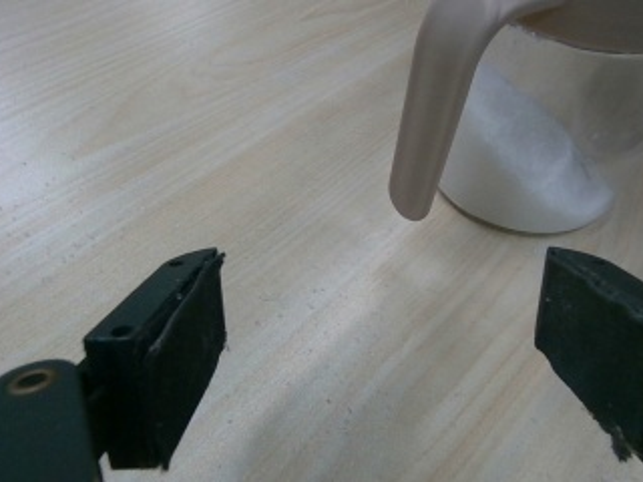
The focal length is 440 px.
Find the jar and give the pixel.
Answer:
(565, 129)

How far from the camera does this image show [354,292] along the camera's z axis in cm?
15.1

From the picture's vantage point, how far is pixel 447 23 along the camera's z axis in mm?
98

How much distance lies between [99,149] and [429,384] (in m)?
0.17

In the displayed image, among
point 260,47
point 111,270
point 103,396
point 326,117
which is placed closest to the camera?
point 103,396

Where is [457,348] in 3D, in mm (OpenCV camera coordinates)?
(44, 35, 138)

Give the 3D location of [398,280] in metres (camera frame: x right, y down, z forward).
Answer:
(0.028, 0.014, 0.154)

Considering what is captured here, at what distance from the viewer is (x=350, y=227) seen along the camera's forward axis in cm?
16.8

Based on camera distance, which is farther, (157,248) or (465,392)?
(157,248)

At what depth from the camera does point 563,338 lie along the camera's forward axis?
82 millimetres

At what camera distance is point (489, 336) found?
0.459 ft

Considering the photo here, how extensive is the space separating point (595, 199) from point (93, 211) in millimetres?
197

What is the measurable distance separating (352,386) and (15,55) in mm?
250

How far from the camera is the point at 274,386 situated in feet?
0.43

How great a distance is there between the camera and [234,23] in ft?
0.86

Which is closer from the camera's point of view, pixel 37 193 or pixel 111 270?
pixel 111 270

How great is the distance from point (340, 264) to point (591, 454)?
0.10 meters

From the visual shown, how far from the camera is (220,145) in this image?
0.20m
